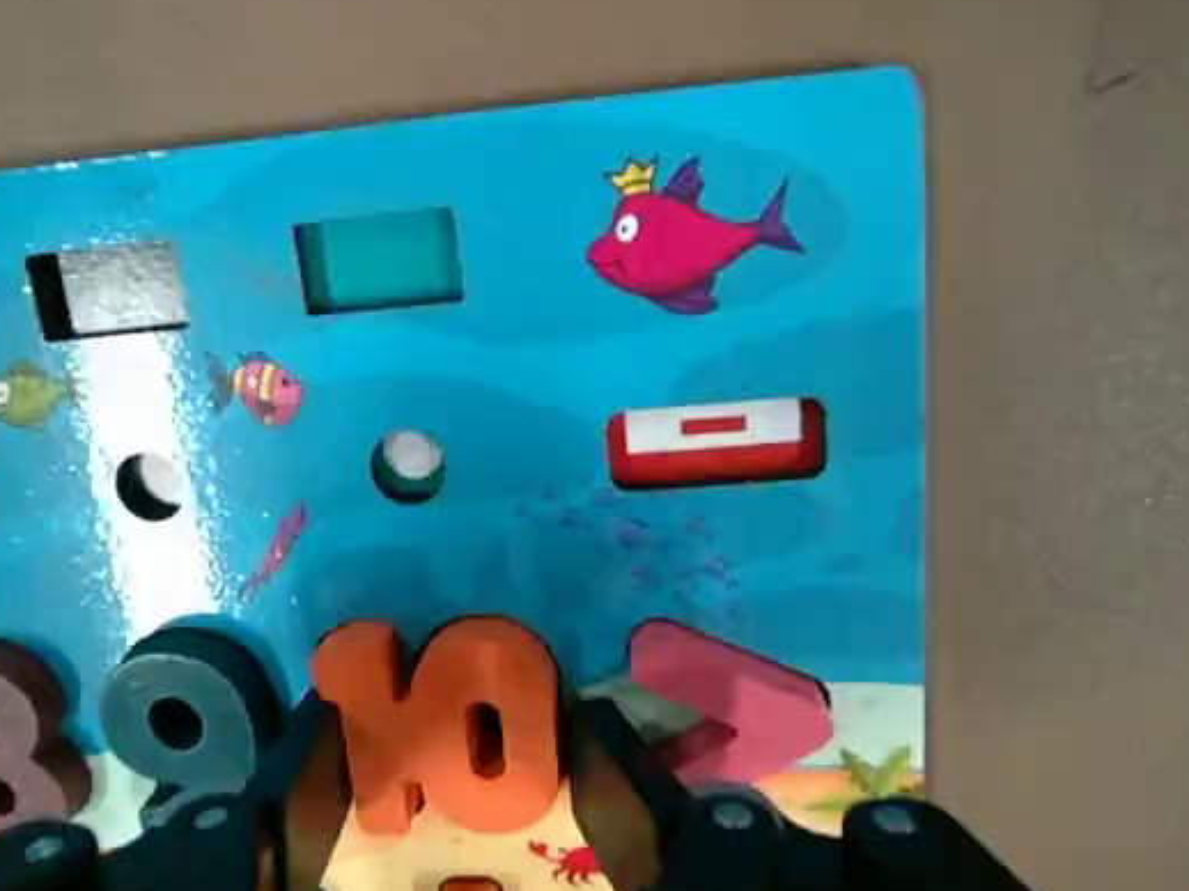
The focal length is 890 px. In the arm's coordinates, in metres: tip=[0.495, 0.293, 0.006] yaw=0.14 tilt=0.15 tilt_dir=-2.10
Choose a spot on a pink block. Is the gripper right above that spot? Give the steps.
Pink block: pixel (767, 717)
Where the gripper would land: (475, 721)
Error right in the image ≈ 0.049 m
Error up in the image ≈ 0.005 m
Image right, in the arm's axes = (cos(yaw), sin(yaw)) = (cos(0.14), sin(0.14)) = (0.990, 0.140)
Image up, in the arm's axes = (-sin(yaw), cos(yaw)) = (-0.140, 0.990)
Move = error right × image right + error up × image up = 0.049 × (0.990, 0.140) + 0.005 × (-0.140, 0.990) = (0.048, 0.012) m
Target = tip + move = (0.495, 0.293) + (0.048, 0.012) = (0.543, 0.305) m
Distance to move = √(0.048² + 0.012²) = 0.049 m
Lined up (within 0.02 m)? 0.049 ≥ 0.02, so no
